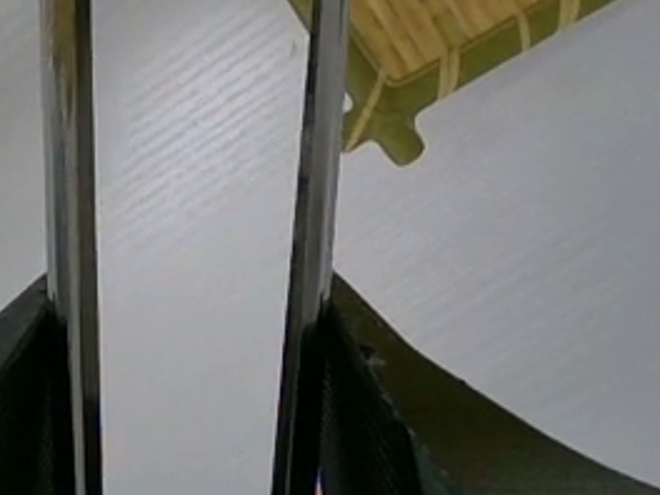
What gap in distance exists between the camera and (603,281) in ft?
0.94

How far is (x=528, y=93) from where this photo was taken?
257 mm

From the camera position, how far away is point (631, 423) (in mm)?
310

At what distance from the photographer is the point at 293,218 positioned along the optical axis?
10.88 inches

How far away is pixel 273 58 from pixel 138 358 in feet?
0.35

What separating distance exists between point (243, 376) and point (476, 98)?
11.1 centimetres

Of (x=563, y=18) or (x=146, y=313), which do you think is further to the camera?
(x=146, y=313)

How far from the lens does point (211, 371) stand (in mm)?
304

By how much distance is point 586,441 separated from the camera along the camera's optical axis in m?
0.31

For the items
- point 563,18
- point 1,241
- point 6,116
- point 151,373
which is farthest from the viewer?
point 151,373

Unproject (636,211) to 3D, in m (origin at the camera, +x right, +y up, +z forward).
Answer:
(0.081, 0.010, 0.274)

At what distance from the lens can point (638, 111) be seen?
260mm

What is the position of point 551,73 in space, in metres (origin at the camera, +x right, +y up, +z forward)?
(0.056, 0.044, 0.255)

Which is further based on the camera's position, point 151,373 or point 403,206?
point 151,373

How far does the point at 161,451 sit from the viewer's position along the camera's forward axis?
0.32 metres

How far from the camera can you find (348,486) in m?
0.11

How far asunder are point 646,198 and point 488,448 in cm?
20.0

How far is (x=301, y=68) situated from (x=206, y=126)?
0.03 meters

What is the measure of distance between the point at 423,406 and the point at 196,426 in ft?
0.74

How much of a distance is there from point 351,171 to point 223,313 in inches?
2.36

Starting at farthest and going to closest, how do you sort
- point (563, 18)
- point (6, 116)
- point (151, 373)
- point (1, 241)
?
point (151, 373), point (1, 241), point (6, 116), point (563, 18)

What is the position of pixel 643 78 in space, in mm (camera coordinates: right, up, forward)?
(79, 43, 255)
